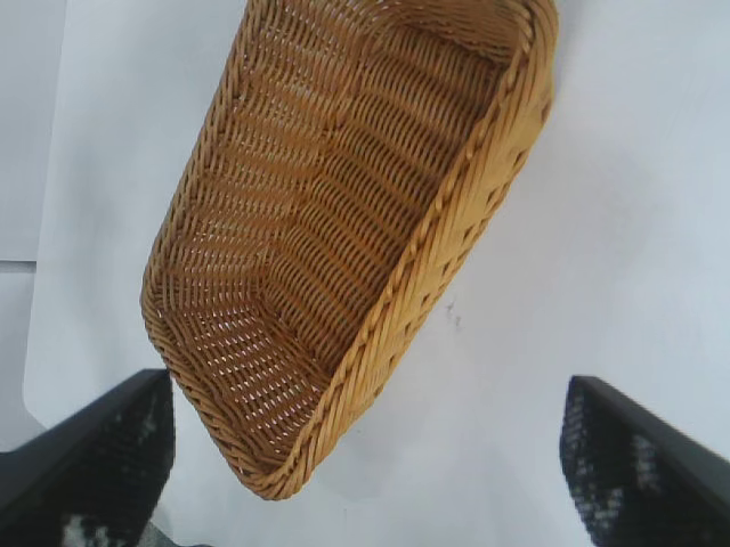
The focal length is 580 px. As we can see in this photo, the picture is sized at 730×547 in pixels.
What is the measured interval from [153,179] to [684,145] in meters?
0.446

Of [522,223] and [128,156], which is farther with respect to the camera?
[128,156]

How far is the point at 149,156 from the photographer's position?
0.545 m

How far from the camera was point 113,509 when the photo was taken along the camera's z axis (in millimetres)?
95

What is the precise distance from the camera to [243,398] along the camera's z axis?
1.166ft

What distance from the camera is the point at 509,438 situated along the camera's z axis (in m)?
0.309

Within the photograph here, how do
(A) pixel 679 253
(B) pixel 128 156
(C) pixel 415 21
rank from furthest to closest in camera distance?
1. (B) pixel 128 156
2. (C) pixel 415 21
3. (A) pixel 679 253

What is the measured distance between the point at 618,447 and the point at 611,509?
1.2 centimetres

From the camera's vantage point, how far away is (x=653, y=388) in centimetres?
26.4

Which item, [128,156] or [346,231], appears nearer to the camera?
[346,231]

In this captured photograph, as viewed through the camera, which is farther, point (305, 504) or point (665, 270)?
point (305, 504)

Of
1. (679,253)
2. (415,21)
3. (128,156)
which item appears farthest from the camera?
(128,156)

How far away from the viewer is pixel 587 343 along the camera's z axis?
0.283m

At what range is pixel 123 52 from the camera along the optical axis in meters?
0.575

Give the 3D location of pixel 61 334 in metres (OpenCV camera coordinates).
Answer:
(-0.346, 0.078, 0.671)

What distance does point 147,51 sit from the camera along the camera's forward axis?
54.7cm

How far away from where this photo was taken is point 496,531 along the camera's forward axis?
31.4cm

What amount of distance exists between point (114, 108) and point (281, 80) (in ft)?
1.014

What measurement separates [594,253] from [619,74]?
0.284ft

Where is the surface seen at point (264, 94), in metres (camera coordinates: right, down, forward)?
(-0.060, -0.107, 0.355)

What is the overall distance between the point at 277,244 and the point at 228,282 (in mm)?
44

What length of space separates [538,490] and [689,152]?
181 mm

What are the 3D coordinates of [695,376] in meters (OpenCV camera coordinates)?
(0.147, 0.048, 0.253)
